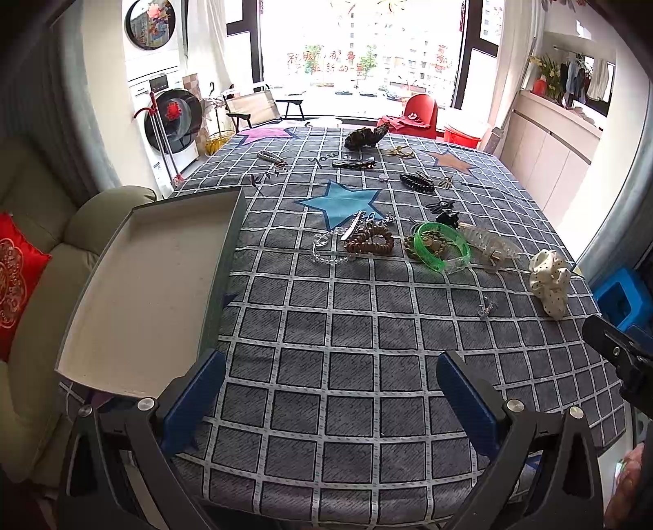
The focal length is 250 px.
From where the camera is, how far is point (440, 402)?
0.181 m

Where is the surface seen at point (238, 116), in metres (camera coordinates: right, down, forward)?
(-0.565, -1.020, 1.271)

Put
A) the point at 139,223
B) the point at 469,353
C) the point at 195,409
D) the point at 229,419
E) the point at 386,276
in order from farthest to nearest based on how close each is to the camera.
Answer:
the point at 139,223 > the point at 386,276 > the point at 469,353 > the point at 229,419 > the point at 195,409

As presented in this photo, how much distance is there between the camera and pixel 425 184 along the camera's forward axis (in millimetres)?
399

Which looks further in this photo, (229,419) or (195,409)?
(229,419)

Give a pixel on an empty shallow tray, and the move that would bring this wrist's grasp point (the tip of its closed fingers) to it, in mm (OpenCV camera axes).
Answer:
(139,285), offset (-236, -27, 119)

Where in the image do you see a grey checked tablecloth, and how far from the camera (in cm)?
(346, 325), 23.0 cm

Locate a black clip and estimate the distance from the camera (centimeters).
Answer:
(353, 163), 43.8 centimeters

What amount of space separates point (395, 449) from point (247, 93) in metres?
2.062

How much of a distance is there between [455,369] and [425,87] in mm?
2397

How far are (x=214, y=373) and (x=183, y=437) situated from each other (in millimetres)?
35

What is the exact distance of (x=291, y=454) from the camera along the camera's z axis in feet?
0.511

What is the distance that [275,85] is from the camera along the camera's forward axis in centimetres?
170.1

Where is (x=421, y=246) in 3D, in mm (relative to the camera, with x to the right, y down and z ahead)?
(106, -38, 275)

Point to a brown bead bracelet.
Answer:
(369,240)

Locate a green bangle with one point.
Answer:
(441, 246)

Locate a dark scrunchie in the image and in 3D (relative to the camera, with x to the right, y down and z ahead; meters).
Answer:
(365,136), at (0.078, -0.307, 0.476)

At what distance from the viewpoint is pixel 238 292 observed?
251 mm

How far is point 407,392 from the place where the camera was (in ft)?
0.619

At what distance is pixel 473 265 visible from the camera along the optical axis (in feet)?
0.928

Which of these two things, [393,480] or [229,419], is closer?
[393,480]

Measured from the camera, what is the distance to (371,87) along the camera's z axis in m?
1.676

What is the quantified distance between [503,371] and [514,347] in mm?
35
